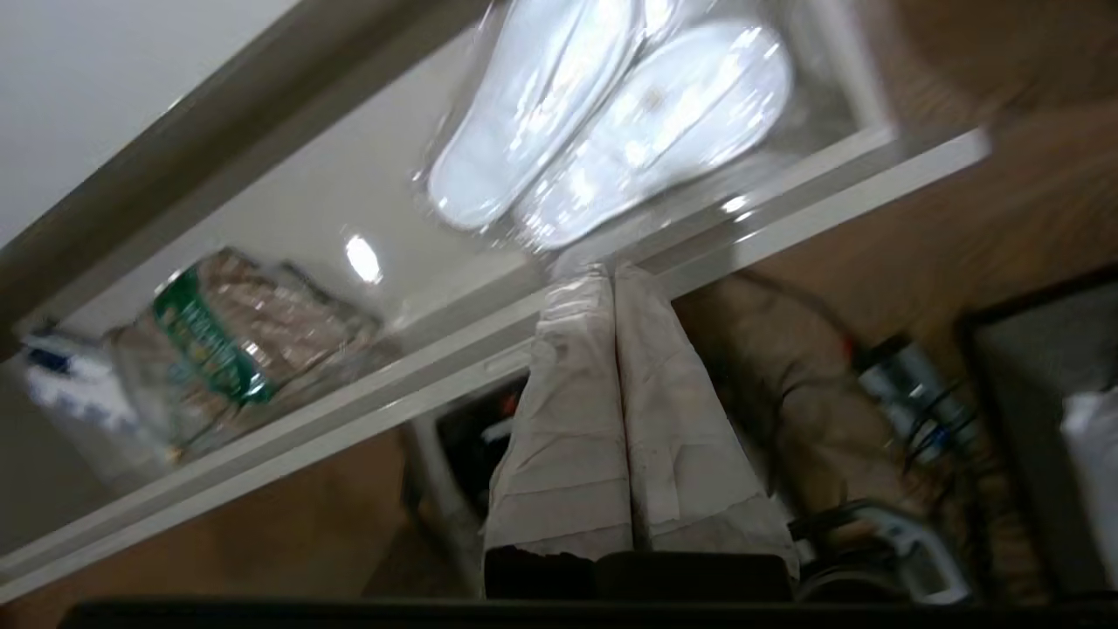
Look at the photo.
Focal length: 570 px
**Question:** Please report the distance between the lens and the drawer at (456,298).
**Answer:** 62.1 cm

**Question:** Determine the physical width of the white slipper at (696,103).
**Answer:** 9.9 cm

